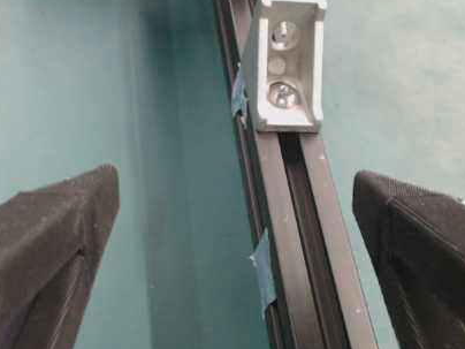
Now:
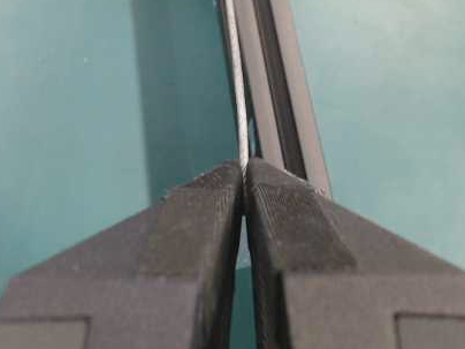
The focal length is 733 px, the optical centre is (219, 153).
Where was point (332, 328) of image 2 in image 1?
moved
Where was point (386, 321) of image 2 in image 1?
moved
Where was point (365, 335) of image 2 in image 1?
moved
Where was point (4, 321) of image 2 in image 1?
on the gripper
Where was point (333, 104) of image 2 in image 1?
out of view
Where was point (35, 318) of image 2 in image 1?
on the gripper
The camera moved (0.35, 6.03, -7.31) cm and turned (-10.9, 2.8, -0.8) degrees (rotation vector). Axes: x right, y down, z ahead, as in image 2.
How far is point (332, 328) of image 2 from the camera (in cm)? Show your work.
Same point in image 1: it moved, so can't triangulate
Depth ≈ 6.2 cm
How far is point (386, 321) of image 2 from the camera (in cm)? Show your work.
Same point in image 1: it moved, so can't triangulate
Depth ≈ 6.2 cm
